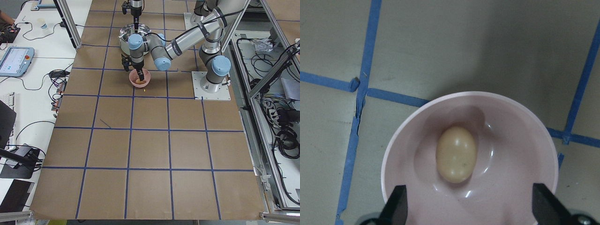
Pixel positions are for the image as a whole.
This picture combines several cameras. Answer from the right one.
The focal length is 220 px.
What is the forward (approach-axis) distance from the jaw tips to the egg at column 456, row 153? about 1.7 in
